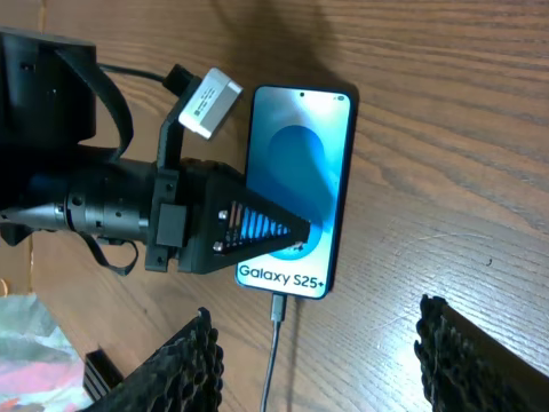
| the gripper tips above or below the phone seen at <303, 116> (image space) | Below |
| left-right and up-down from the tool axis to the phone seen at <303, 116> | Left: 4 mm, up: 16 mm |
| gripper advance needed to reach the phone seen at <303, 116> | 206 mm |
